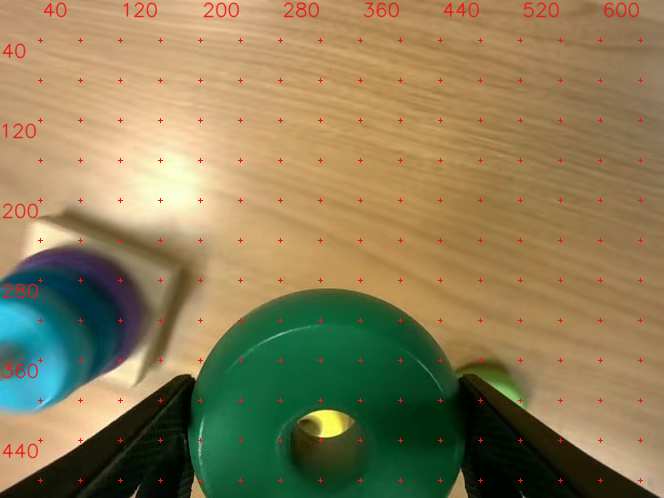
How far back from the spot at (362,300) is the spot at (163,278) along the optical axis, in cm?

14.9

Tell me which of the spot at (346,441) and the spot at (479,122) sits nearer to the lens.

spot at (346,441)

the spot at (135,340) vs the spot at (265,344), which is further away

spot at (135,340)

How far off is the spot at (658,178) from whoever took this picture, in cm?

21.9

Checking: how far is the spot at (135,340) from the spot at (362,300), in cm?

19.5

